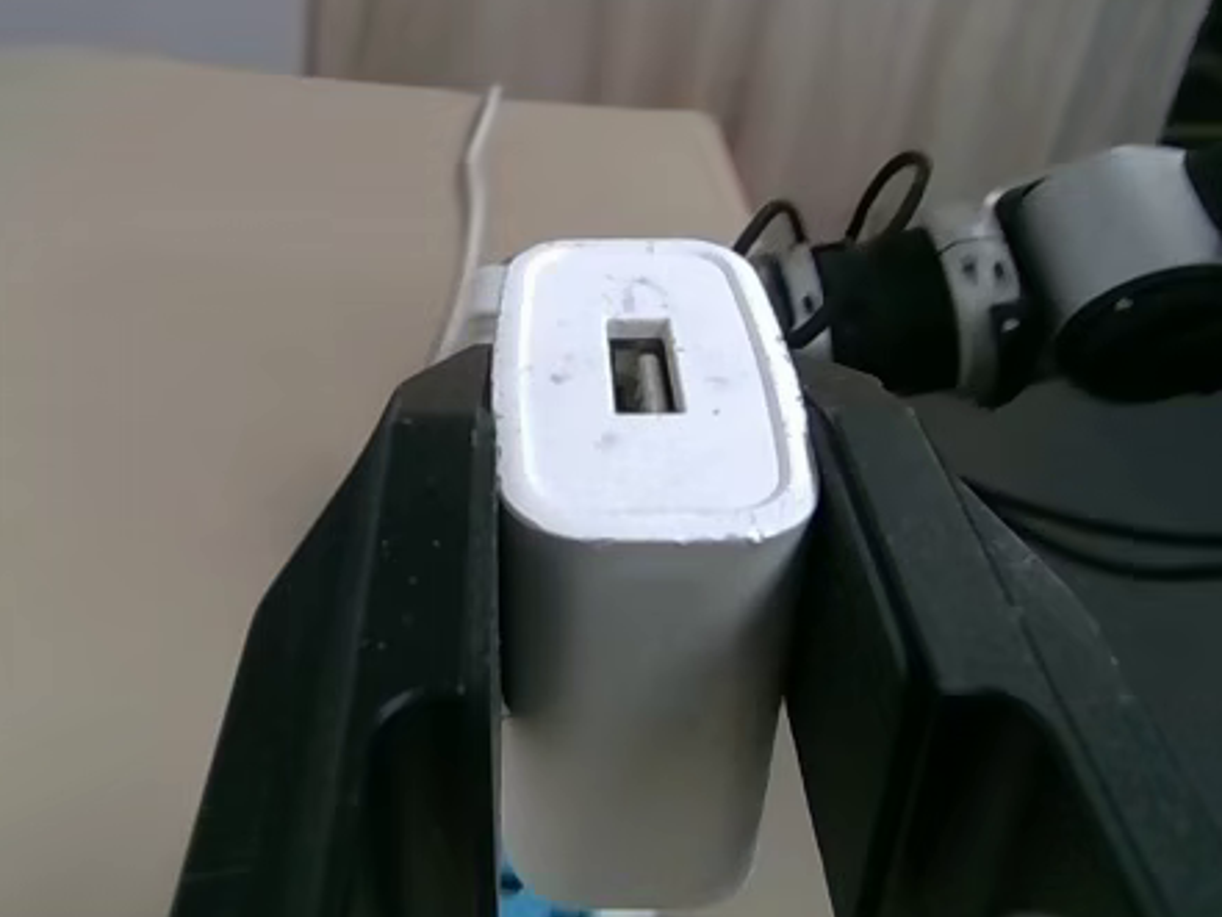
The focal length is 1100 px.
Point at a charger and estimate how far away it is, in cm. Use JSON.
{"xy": [649, 544], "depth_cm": 6.9}
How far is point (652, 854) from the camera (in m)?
0.09
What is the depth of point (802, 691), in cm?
7.6
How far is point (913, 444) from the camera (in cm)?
7.6
